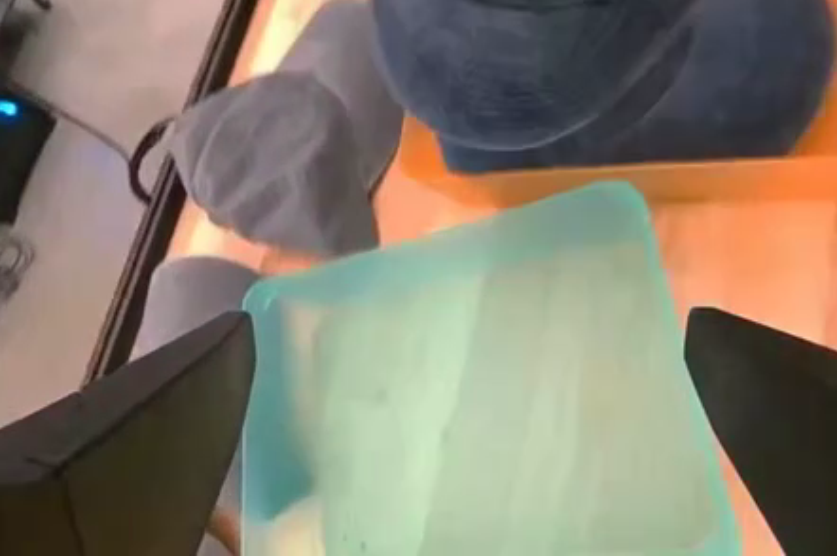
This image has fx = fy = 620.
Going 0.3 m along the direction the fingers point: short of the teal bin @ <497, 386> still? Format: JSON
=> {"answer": false}
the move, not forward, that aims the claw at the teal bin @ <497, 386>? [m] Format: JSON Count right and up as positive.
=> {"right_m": 0.044, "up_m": -0.164}
